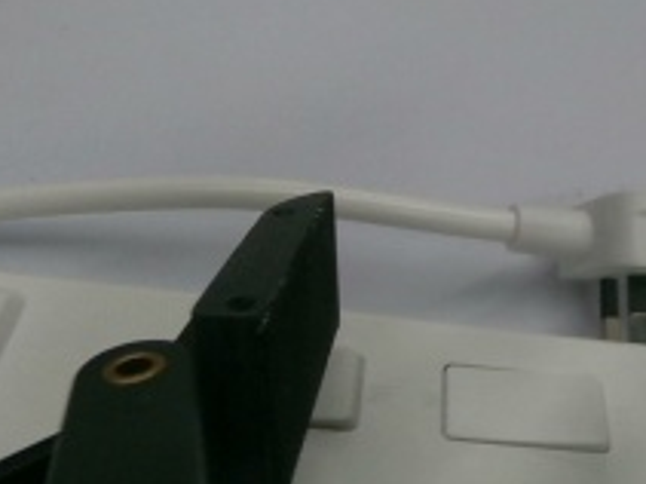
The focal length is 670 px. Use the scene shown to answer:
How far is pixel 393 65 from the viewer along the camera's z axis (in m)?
0.207

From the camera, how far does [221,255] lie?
16.4 cm

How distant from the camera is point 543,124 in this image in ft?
0.640

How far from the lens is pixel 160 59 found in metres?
0.201

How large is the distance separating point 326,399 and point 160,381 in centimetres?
5.0

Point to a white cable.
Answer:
(96, 203)

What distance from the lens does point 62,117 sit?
18.6 cm

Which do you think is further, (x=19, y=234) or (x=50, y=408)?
(x=19, y=234)

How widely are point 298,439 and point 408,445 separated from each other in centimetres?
3.6

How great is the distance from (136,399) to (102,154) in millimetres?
125

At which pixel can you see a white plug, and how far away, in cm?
(623, 237), 12.9 cm

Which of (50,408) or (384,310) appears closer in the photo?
(50,408)

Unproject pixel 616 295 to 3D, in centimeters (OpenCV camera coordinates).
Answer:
(6.7, 1.3, 14.4)

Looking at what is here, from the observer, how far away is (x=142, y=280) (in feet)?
0.521

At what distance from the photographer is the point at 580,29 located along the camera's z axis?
8.91 inches

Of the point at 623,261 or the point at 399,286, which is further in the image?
the point at 399,286

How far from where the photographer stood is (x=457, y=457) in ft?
0.359

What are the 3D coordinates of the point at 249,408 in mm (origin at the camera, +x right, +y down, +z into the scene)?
(-7, 17, 73)

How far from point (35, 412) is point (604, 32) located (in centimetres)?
21.2
